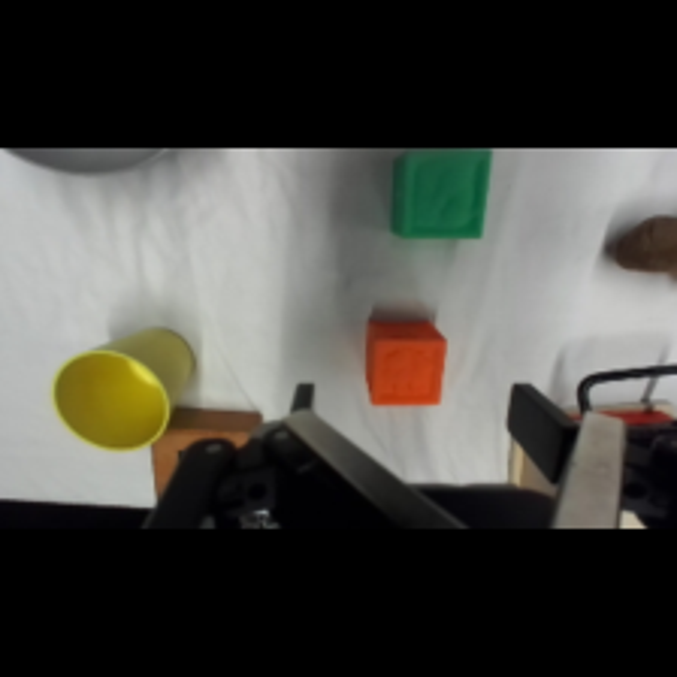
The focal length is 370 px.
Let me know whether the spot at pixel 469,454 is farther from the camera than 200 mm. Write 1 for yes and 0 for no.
1

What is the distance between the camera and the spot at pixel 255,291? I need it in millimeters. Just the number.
310

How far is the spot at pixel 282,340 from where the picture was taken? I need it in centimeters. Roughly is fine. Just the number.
33

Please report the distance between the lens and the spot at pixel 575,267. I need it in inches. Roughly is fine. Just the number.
12

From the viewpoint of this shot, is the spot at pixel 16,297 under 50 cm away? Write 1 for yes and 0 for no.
1

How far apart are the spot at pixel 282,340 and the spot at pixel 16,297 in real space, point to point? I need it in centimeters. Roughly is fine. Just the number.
22

